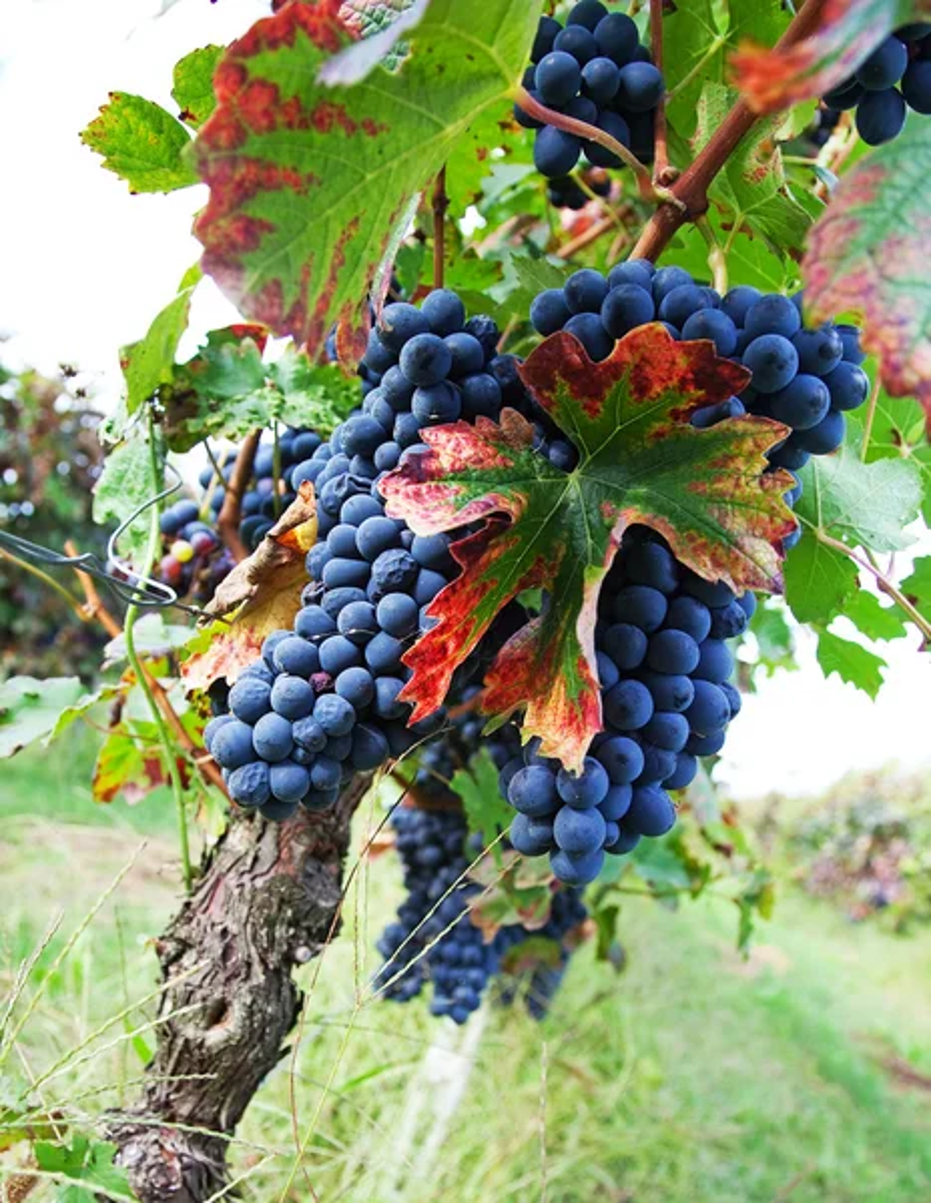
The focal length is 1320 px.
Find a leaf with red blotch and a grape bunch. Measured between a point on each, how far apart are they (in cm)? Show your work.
Leaf with red blotch: at (586, 516), depth ≈ 41.7 cm
Grape bunch: at (362, 576), depth ≈ 44.1 cm
Difference across the image ≈ 7.5 cm
Depth difference = 44.1 - 41.7 = 2.4 cm
Total distance = √(difference across the image² + depth difference²) = √(7.5² + 2.4²) = 7.9 cm
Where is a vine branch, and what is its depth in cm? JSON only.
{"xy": [237, 498], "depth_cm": 59.2}
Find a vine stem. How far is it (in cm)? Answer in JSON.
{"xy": [147, 680], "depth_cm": 56.3}
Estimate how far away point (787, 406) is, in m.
0.41
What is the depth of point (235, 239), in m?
0.38
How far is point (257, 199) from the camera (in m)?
0.38
